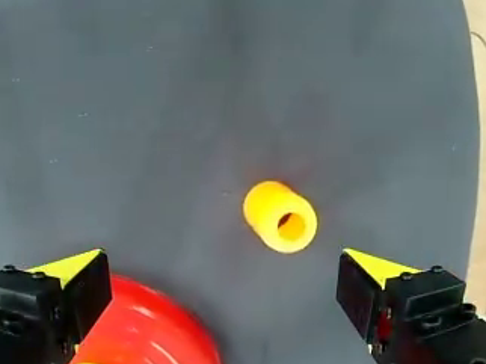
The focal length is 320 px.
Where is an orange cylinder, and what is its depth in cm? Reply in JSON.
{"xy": [281, 218], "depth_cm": 15.3}
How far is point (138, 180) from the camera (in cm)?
18.9
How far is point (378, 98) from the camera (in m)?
0.201
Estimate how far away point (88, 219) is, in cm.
18.6
